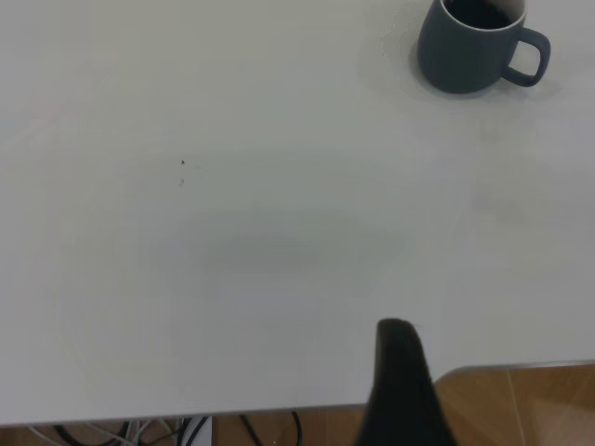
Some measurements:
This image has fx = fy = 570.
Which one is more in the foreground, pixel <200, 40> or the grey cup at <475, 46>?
grey cup at <475, 46>

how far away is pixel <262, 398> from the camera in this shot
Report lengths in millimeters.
456

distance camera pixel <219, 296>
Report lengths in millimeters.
491

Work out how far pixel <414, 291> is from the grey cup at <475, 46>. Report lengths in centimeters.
22.7

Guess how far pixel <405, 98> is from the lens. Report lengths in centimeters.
58.2

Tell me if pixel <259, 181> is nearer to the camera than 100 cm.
yes

